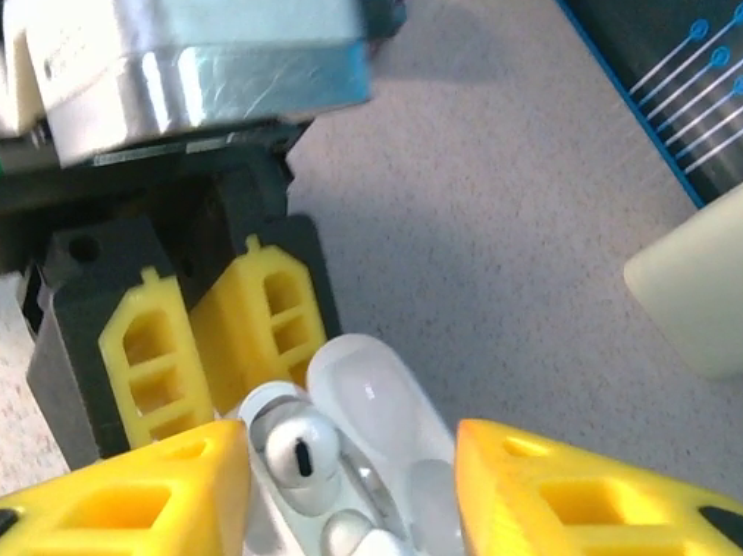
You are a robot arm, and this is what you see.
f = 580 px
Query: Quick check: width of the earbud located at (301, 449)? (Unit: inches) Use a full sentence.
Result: The breadth of the earbud located at (301, 449) is about 0.6 in.
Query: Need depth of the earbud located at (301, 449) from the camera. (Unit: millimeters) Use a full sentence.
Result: The distance from the camera to the earbud located at (301, 449) is 113 mm.
